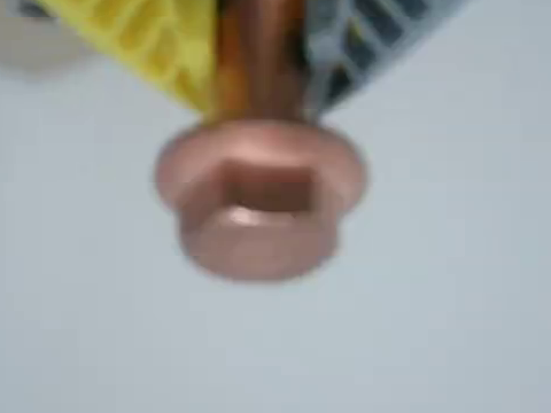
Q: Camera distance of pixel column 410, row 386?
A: About 44.6 centimeters from the camera.
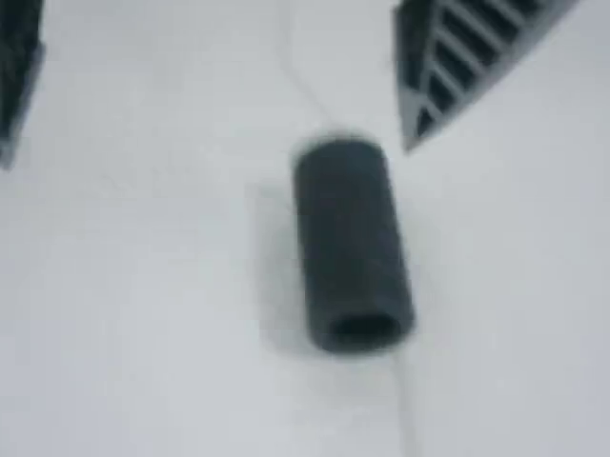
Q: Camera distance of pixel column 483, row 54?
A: About 6.9 centimeters from the camera.
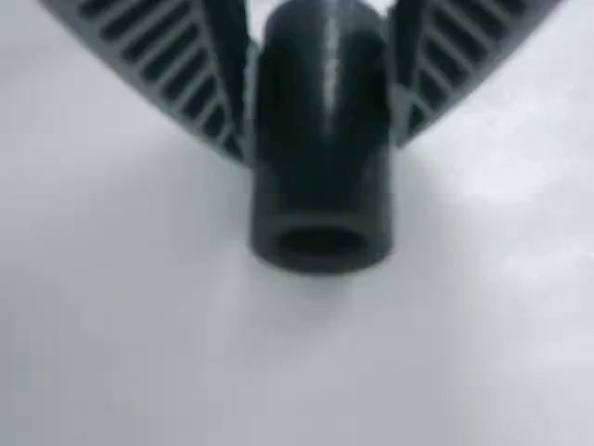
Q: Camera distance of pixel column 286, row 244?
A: About 10.7 centimeters from the camera.
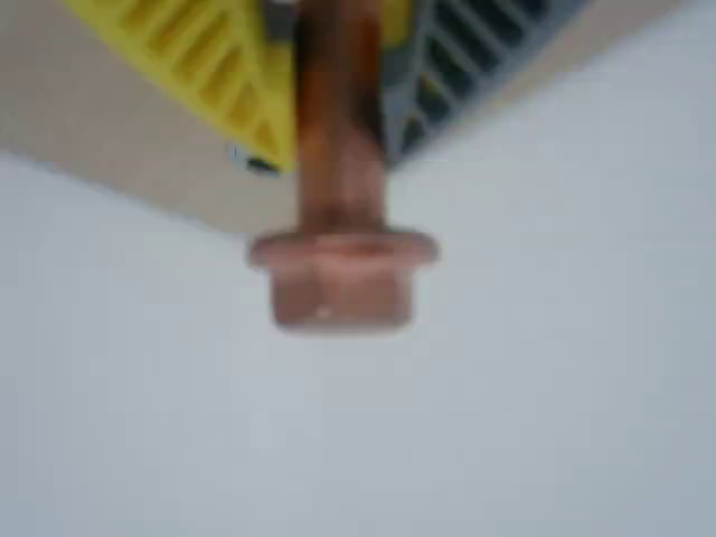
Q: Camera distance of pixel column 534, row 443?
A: About 44.1 centimeters from the camera.
